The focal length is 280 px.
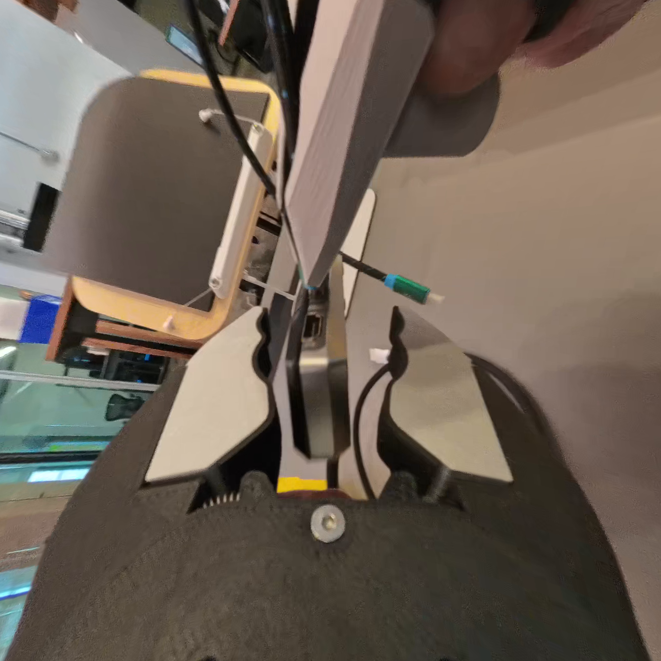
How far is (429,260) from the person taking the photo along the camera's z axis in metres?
0.31

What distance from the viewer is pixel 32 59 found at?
10.001ft

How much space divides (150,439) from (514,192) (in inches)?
12.45

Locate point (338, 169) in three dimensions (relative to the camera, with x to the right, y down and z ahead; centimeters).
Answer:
(0.2, -3.8, 6.6)

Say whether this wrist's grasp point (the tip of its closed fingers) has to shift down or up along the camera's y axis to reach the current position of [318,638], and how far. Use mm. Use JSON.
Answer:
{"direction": "down", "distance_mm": 52}

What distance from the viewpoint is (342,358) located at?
0.08 metres

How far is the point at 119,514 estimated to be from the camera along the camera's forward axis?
54 mm

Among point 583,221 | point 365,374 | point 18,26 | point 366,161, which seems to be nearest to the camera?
point 366,161

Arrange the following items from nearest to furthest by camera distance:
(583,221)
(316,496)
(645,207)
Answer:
1. (645,207)
2. (583,221)
3. (316,496)

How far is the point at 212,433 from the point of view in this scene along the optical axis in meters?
0.07

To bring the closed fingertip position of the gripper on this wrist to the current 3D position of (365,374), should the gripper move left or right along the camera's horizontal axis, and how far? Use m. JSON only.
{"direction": "right", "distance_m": 0.043}

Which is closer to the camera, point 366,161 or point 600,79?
point 366,161

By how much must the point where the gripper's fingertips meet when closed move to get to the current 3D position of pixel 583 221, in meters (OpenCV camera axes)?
(0.186, -0.070, 0.062)

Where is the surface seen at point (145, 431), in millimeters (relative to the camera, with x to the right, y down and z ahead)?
(-46, 25, 69)

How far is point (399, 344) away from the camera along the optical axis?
0.10m

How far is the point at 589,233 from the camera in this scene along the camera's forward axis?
0.20 metres

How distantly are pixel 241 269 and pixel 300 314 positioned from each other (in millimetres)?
286

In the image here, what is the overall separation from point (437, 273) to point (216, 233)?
268mm

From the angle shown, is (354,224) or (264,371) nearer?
(264,371)

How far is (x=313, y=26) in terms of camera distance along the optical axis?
0.08 m

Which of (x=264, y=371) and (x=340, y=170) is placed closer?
(x=340, y=170)

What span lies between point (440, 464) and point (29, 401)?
6.46 meters

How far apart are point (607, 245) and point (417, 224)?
18.1 cm

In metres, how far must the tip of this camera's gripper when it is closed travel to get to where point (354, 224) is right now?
0.33

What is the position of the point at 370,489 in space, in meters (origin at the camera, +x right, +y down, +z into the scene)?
(0.043, 0.170, 0.297)

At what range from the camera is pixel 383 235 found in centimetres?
38.1

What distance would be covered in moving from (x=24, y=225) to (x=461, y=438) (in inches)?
187.46
